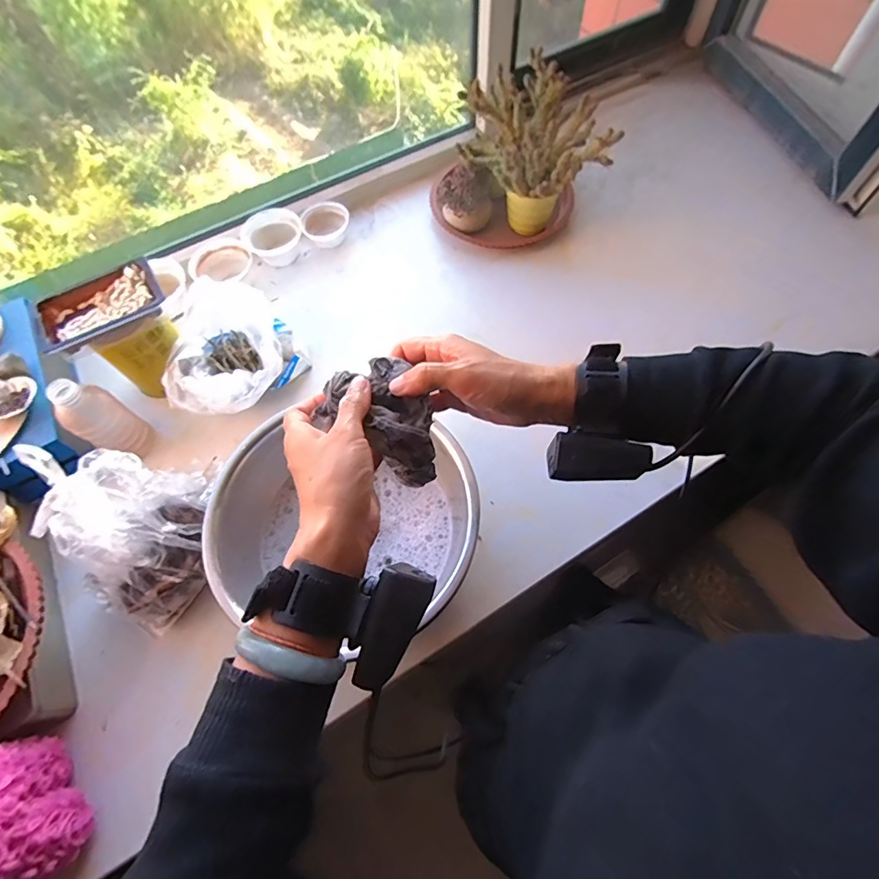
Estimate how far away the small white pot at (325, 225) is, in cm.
82.3
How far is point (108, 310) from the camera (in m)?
0.566
